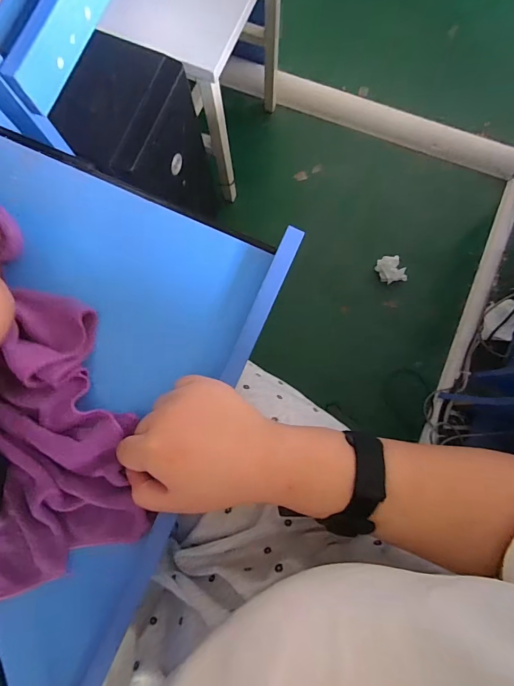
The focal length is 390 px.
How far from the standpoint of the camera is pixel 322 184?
41.18 inches

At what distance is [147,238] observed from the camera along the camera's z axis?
349 millimetres

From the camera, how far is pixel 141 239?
0.349 metres

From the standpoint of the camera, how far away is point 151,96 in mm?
530

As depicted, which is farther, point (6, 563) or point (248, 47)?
point (248, 47)

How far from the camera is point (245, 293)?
33.1 cm

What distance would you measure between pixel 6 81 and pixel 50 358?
27.4 cm

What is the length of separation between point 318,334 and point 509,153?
0.722 meters

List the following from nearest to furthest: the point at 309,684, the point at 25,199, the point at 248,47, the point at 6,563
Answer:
1. the point at 309,684
2. the point at 6,563
3. the point at 25,199
4. the point at 248,47

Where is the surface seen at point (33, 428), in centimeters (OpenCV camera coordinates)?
(-17.5, 6.7, 30.3)

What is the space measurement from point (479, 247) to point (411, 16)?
2.217 feet

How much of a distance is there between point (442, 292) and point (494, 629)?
93.9 centimetres

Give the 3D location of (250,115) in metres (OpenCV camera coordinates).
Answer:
(-0.017, -0.619, 1.052)

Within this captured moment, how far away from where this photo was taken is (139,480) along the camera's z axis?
0.914 ft

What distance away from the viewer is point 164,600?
0.387 meters

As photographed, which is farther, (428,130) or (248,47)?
(428,130)

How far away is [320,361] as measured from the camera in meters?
1.048

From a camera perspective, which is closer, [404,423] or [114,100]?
[114,100]

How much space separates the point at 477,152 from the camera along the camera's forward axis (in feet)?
3.231

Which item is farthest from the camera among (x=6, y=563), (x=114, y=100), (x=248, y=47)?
(x=248, y=47)

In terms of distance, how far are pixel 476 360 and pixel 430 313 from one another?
0.156 meters

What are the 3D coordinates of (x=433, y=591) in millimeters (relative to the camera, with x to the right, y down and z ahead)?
(91, 128, 200)

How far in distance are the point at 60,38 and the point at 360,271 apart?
0.791m
